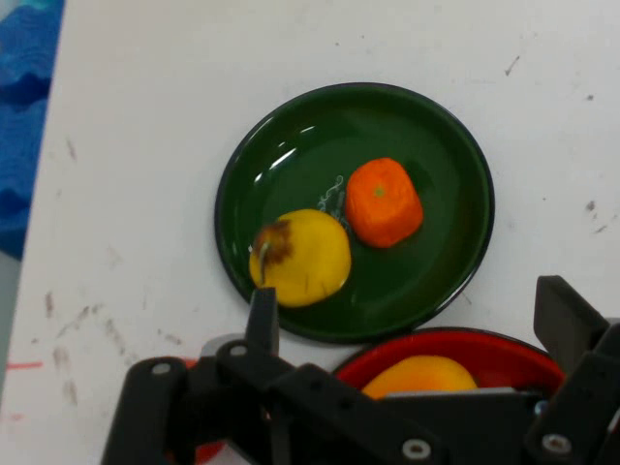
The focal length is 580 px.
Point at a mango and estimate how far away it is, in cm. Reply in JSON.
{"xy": [421, 376], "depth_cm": 38.7}
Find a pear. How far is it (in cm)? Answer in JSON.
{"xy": [302, 257], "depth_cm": 41.4}
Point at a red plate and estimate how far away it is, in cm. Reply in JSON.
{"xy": [504, 351], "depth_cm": 39.9}
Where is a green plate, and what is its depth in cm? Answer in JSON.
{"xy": [436, 126], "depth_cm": 49.5}
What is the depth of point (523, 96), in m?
0.512
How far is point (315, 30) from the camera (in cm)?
58.0
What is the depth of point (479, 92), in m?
0.522
